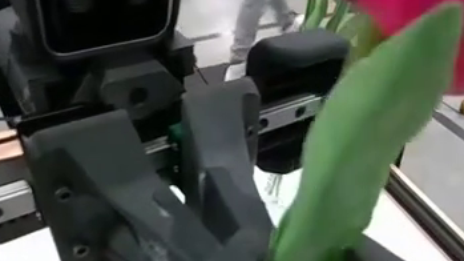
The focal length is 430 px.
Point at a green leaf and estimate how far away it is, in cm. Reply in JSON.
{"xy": [388, 91], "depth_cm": 6.7}
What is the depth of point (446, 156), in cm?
213.1
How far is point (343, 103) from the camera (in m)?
0.072
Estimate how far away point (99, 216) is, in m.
0.144
